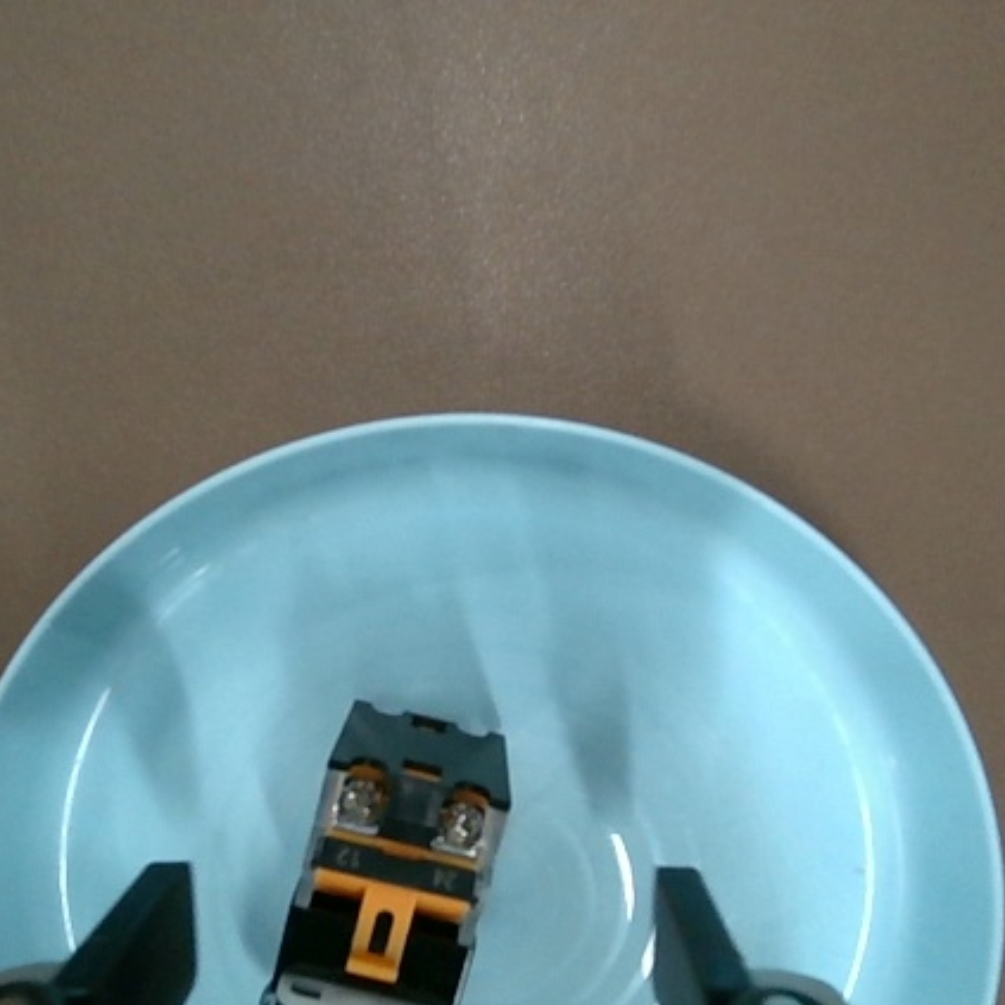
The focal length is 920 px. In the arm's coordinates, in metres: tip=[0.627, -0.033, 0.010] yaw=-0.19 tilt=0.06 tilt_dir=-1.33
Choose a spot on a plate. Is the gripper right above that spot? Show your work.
Plate: pixel (711, 621)
Where the gripper would land: (422, 928)
Error right in the picture ≈ 0.053 m
Error up in the picture ≈ 0.053 m
Picture right, in the arm's axes = (cos(yaw), sin(yaw)) = (cos(-0.19), sin(-0.19)) = (0.982, -0.189)
Picture up, in the arm's axes = (-sin(yaw), cos(yaw)) = (0.189, 0.982)
Move = error right · picture right + error up · picture up = 0.053 · (0.982, -0.189) + 0.053 · (0.189, 0.982) = (0.062, 0.042) m
Target = tip + move = (0.627, -0.033) + (0.062, 0.042) = (0.689, 0.009) m
Distance to move = √(0.062² + 0.042²) = 0.075 m
Lined up (within 0.02 m)? 0.075 ≥ 0.02, so no
